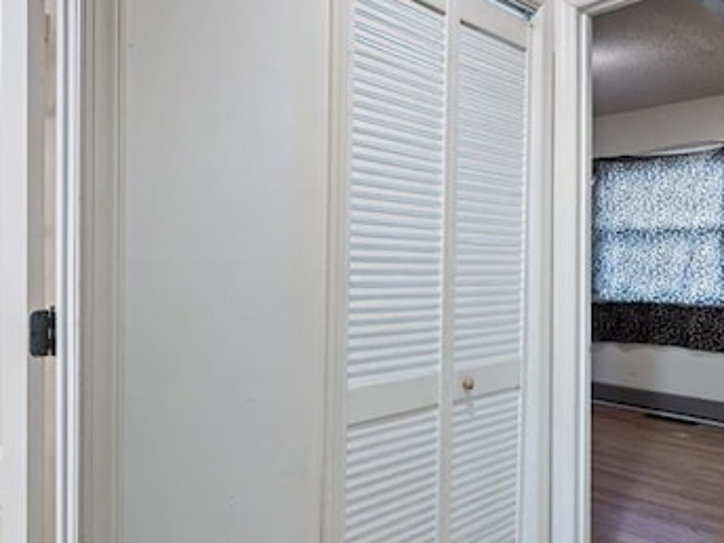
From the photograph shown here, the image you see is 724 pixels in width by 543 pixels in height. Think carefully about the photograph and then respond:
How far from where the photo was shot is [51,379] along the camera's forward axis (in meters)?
1.13

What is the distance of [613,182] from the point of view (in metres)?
5.64

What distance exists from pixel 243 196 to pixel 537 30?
131 centimetres

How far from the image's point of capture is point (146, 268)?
1.12 meters

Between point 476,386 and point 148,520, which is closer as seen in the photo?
point 148,520

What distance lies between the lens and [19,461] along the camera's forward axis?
3.70ft

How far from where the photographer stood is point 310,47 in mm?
1407

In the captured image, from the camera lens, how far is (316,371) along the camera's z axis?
144 centimetres

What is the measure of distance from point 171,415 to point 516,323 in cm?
127

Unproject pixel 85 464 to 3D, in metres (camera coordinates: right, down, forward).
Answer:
(-0.48, 0.34, 1.05)

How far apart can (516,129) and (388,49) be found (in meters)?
0.62

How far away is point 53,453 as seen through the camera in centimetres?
114

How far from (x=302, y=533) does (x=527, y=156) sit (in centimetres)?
135

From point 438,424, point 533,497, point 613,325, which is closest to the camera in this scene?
point 438,424

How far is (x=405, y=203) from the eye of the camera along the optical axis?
169 centimetres

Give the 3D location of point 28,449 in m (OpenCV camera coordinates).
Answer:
(-0.63, 0.34, 1.11)

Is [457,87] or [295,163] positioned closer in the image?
[295,163]

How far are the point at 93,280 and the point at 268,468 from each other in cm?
56

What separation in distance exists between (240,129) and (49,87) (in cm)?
38

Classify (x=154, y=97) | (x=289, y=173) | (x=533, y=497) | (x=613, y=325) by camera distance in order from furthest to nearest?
1. (x=613, y=325)
2. (x=533, y=497)
3. (x=289, y=173)
4. (x=154, y=97)

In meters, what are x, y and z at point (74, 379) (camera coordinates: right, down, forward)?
(-0.50, 0.19, 1.05)

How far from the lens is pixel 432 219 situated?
178cm

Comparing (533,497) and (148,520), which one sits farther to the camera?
(533,497)
